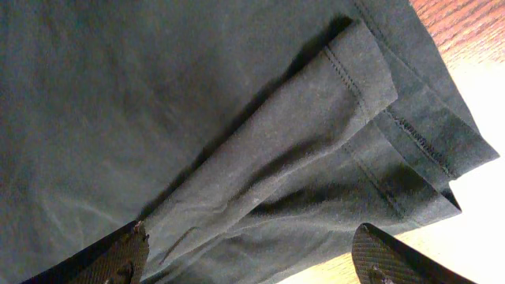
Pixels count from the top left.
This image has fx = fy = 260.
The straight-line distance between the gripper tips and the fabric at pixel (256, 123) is 91 millimeters.
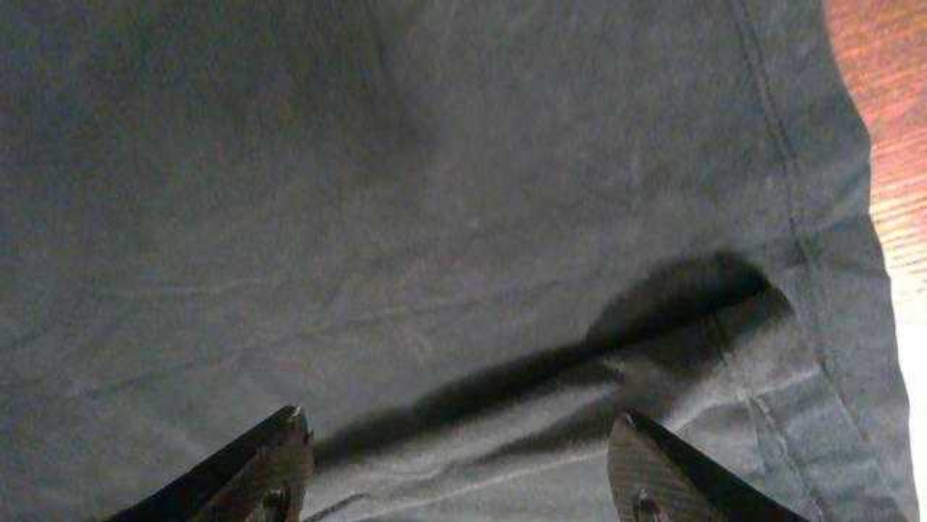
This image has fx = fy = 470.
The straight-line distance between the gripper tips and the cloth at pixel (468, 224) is 94 millimeters.
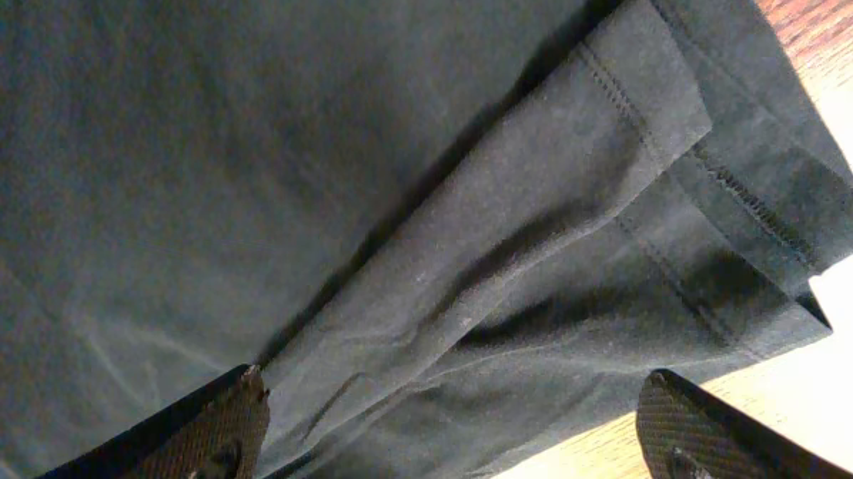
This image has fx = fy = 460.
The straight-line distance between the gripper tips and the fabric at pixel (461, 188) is 95 millimeters.
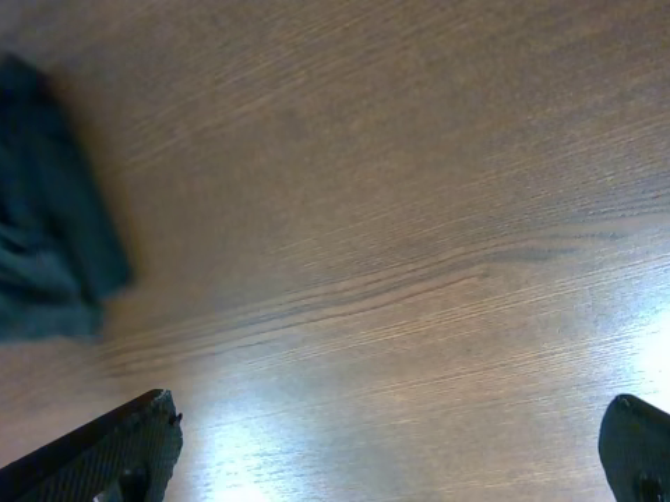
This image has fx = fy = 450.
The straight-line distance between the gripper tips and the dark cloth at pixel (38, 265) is 441 millimeters.
